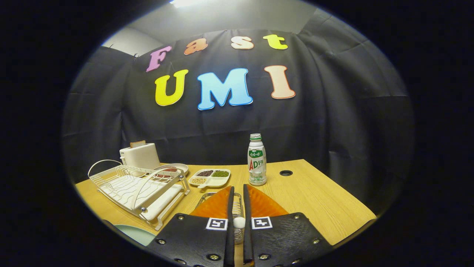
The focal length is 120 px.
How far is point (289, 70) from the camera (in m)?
0.65
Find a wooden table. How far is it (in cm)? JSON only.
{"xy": [314, 200], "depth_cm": 23.9}
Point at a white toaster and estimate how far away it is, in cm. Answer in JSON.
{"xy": [140, 155], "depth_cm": 42.7}
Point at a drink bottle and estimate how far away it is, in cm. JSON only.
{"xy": [256, 160], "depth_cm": 36.4}
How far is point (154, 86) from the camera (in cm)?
69.1
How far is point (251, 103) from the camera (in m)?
0.68
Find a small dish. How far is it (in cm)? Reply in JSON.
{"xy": [172, 169], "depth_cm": 51.8}
